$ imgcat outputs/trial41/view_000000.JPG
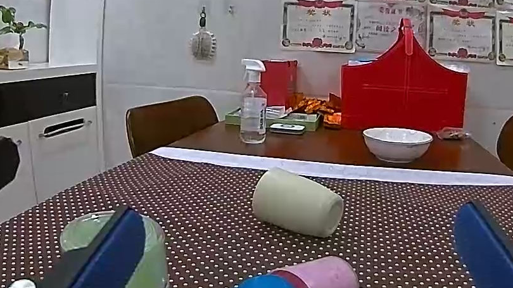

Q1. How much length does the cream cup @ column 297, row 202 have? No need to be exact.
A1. 12cm

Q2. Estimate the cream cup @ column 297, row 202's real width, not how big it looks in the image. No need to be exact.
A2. 7cm

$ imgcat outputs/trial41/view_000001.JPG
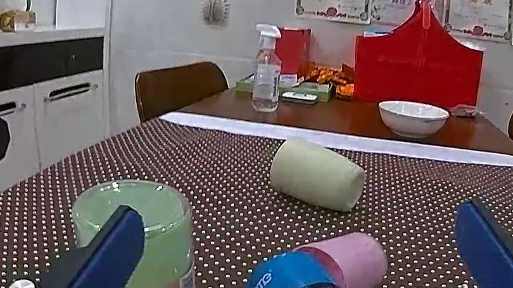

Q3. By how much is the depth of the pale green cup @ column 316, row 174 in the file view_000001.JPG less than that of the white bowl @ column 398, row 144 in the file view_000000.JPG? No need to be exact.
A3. 37cm

